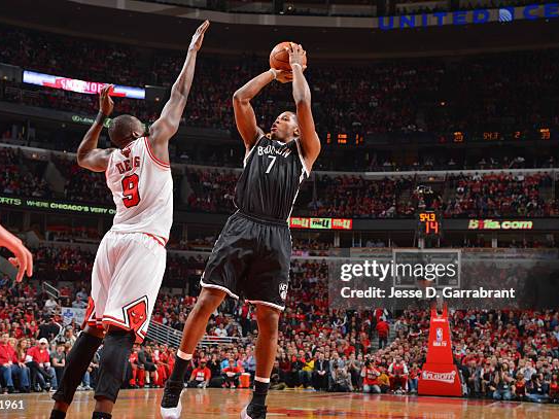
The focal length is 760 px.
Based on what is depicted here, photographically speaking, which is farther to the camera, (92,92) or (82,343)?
(92,92)

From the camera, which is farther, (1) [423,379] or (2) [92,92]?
(2) [92,92]

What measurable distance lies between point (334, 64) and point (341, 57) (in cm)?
60

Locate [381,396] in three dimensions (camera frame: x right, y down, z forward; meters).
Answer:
(2.33, 4.28, 17.29)

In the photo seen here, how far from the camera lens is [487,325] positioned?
2355 centimetres

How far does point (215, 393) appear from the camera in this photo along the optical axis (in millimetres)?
15839

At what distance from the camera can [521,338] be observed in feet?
76.2

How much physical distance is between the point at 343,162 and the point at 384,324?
1757 centimetres

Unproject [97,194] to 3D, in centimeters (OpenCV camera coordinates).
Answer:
(-841, -71, 3482)

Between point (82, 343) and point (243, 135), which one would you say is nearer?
point (82, 343)

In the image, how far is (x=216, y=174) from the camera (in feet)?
126

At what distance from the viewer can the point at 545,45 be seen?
40710mm

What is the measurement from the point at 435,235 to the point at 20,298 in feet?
48.0

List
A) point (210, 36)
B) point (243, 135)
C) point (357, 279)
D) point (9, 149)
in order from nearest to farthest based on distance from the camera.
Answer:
point (243, 135), point (357, 279), point (9, 149), point (210, 36)

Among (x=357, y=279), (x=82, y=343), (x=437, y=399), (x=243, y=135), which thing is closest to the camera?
(x=82, y=343)

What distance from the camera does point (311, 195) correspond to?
3889 cm

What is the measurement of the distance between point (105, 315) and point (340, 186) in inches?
1329

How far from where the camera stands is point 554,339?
2296 centimetres

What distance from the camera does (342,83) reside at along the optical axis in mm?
42476

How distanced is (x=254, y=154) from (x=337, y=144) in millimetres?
33793

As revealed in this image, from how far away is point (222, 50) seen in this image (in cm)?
4309

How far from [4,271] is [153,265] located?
26.9 meters

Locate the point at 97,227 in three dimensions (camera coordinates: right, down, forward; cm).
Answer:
(-898, 86, 3719)
